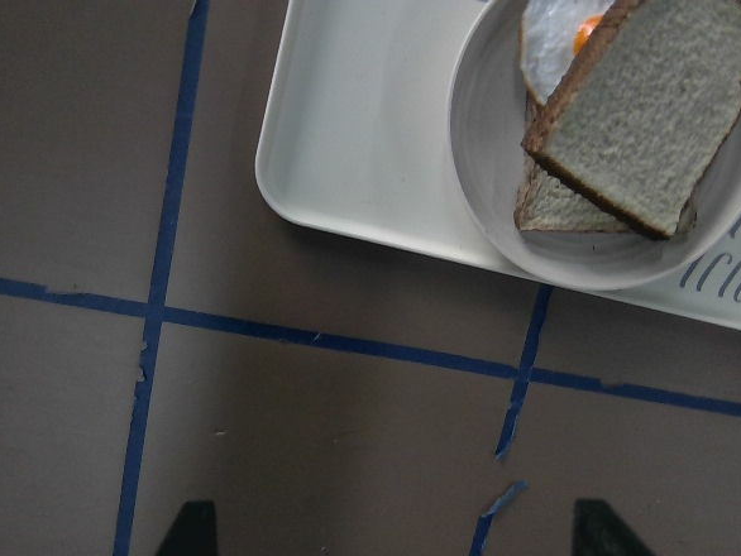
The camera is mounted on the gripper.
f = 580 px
lateral offset of the plate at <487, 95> from the gripper fingers in centimeters? Number only. Use signs: + is right.
7.5
Distance and direction, both horizontal and vertical, from the gripper's aim to the egg in centimeters? Number only. Count right and up as positive.
10.8, 19.7
What does the arm have to do, in the gripper's frame, to bring its fingertips to the bread at <634, 125> in centimeters? Number only. Use signs: + is right and up and forward.
15.2, 14.0, 18.4
